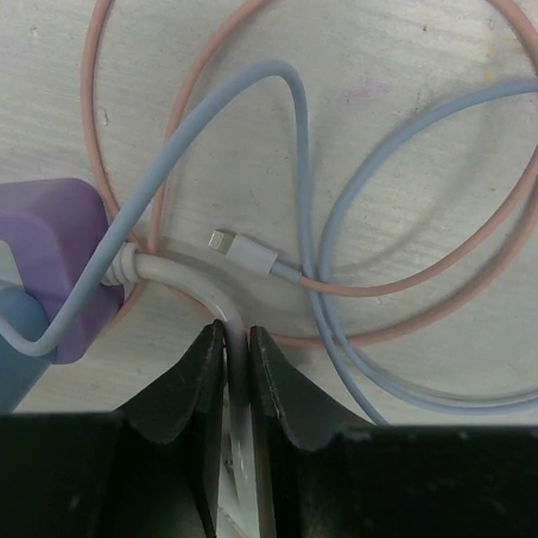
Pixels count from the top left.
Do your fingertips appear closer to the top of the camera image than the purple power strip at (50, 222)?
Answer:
No
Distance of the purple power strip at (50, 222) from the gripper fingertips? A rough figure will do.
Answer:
About 65 millimetres
